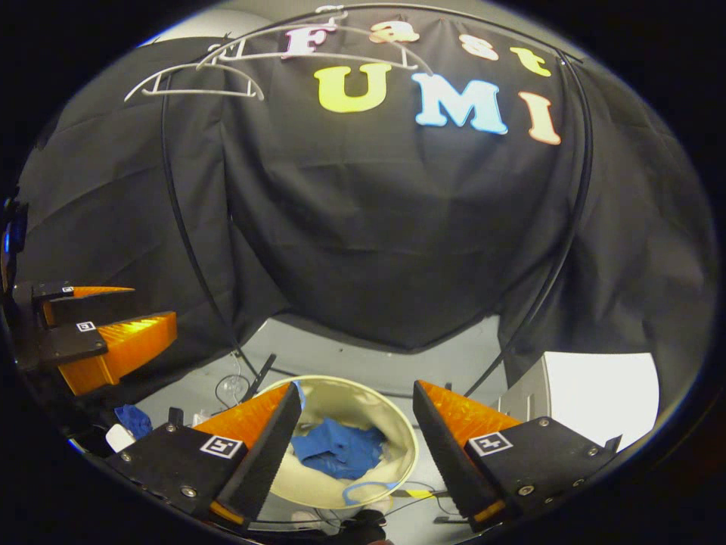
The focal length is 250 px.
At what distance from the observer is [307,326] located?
1.321 metres

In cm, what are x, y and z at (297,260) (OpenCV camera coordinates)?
(-28.9, -6.0, 104.3)

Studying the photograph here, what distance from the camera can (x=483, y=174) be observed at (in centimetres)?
73.8

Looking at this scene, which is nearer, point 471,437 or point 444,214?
point 471,437

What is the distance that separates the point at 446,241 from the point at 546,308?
2.125ft

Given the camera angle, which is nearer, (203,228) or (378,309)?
(203,228)

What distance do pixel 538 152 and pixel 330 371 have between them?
1451 millimetres

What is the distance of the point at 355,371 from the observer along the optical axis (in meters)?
1.120

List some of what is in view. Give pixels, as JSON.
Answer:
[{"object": "blue clothes", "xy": [337, 448]}, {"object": "hamper", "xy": [399, 424]}]

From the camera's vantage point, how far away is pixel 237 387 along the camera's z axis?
2.950 feet

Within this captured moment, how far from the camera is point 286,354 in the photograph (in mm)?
1165

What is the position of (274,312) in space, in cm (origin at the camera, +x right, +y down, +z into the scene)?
(-52.8, 27.2, 135.6)

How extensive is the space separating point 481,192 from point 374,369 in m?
1.027

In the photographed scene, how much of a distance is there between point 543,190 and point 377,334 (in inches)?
44.24

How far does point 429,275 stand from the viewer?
1001 millimetres

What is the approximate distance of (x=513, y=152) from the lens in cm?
67.0

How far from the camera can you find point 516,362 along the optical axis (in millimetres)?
1030

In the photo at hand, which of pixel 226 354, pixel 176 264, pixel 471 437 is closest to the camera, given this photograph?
pixel 471 437
